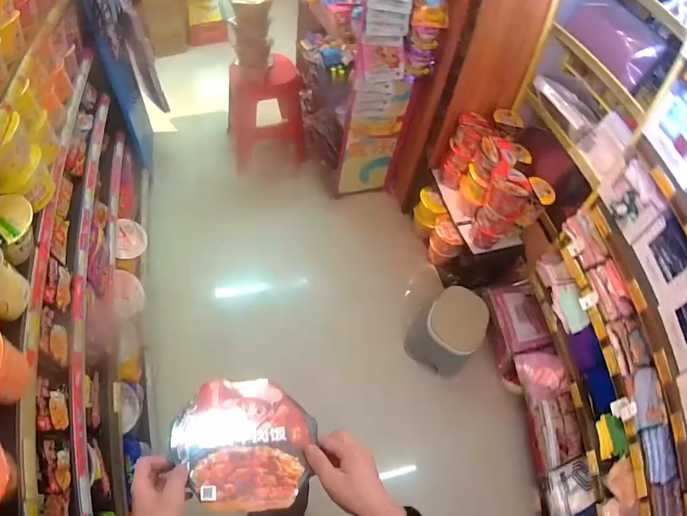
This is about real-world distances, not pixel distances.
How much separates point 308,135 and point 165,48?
1.34m

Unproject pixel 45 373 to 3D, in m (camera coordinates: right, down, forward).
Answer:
(-0.628, 0.247, 0.683)

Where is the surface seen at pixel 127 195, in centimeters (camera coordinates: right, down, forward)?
(-87.0, -26.8, 149.6)

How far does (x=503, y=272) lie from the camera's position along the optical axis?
162.9cm

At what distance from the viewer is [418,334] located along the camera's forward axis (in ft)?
4.97

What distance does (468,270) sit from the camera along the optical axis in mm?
1621

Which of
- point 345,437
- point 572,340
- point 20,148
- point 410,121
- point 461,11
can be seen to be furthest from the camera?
point 410,121

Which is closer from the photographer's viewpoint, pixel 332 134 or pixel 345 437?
pixel 345 437

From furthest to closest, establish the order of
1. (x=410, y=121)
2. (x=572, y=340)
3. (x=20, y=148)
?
(x=410, y=121), (x=572, y=340), (x=20, y=148)

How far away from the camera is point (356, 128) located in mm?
1529

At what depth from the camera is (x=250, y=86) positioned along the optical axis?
151.1 centimetres

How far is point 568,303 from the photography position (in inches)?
50.42

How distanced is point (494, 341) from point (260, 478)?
4.457ft

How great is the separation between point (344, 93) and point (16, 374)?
4.457 ft

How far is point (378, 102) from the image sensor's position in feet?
4.58

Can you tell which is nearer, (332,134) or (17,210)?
(17,210)

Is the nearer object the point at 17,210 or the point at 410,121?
the point at 17,210

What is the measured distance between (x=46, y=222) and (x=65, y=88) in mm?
445

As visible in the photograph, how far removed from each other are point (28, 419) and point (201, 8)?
2.77 meters

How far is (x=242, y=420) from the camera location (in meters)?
0.45

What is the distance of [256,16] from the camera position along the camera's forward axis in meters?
1.30

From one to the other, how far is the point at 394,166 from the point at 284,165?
51.3 centimetres

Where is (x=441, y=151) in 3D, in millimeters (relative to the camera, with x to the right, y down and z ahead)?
(384, -403, 1512)
